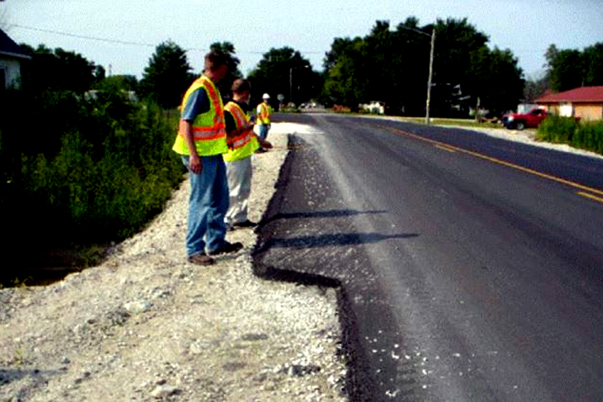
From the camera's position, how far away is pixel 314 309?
492 cm

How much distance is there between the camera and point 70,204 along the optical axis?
9.12 m

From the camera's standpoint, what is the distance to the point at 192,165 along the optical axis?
5898mm

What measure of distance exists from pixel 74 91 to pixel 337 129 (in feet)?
62.7

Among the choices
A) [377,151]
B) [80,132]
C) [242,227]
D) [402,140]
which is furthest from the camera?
[402,140]

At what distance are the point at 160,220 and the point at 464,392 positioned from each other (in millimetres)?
6131

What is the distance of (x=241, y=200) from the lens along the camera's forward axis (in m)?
7.72

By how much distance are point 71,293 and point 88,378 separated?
192 centimetres

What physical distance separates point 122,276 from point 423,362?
3.03m

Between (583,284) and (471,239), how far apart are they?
1.69 metres

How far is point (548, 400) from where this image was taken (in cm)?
351

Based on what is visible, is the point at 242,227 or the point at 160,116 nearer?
the point at 242,227

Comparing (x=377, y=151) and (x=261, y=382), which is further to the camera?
(x=377, y=151)

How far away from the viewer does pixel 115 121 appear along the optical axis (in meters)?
14.0

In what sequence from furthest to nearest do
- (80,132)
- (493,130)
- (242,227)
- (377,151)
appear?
(493,130) > (377,151) > (80,132) > (242,227)

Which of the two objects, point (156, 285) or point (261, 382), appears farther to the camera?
point (156, 285)

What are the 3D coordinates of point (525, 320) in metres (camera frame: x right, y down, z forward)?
(1.66, 0.89, 4.68)

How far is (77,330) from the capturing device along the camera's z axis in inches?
175

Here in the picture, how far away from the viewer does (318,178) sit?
12.2 meters

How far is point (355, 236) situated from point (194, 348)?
3.52 metres

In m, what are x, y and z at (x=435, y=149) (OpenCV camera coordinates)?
(4.14, -1.59, 19.41)

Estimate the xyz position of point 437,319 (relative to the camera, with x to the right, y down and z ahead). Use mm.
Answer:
(1014, 883, 4684)

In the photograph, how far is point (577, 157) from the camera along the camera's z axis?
62.2 feet
